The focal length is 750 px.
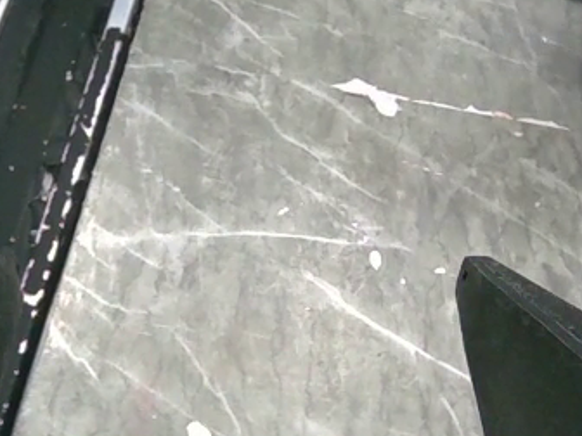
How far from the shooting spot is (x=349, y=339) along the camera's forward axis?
12.79 inches

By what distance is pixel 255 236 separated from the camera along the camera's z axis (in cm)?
33.8

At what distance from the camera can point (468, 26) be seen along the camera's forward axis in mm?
386

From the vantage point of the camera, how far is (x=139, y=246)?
332mm

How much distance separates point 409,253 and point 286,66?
0.362ft

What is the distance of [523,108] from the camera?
371mm

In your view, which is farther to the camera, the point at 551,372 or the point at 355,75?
the point at 355,75

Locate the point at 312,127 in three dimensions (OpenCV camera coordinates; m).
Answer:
(0.010, -0.044, 0.360)

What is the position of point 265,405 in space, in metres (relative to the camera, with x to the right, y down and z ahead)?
(-0.011, 0.077, 0.313)

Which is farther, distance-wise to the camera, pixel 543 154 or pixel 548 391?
pixel 543 154

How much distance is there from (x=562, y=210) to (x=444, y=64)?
91mm

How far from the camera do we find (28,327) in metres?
0.32

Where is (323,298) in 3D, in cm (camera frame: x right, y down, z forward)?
(1.4, 3.5, 33.0)

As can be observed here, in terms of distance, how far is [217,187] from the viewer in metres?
0.34

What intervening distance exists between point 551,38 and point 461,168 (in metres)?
0.09

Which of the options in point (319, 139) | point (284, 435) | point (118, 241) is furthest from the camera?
point (319, 139)

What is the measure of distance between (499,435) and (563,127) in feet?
0.90

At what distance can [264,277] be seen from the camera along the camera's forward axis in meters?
0.33

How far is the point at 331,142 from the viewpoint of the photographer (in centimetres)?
35.7

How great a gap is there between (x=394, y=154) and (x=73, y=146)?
151 millimetres

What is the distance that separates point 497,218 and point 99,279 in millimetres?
182

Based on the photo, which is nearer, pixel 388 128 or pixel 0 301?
pixel 0 301

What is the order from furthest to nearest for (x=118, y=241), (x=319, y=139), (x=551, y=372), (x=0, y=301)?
(x=319, y=139), (x=118, y=241), (x=0, y=301), (x=551, y=372)
